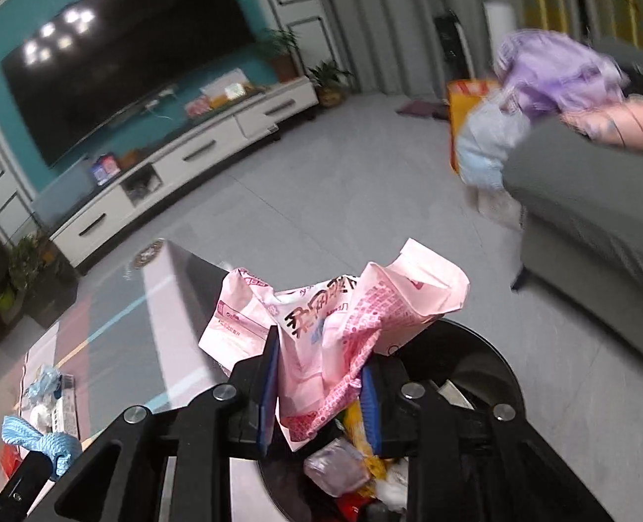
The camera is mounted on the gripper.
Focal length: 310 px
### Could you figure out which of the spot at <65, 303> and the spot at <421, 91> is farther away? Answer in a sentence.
The spot at <421, 91> is further away.

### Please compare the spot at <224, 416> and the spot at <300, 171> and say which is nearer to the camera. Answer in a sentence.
The spot at <224, 416> sits closer.

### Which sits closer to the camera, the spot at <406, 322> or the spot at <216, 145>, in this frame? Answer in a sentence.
The spot at <406, 322> is the nearer one.

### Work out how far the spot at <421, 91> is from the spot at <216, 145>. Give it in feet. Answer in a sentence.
My estimate is 4.9 ft.

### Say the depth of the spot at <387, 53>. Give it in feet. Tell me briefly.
Maybe 6.1 ft.

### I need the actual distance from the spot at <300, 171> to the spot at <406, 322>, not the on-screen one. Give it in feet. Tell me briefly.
Around 5.0 ft.

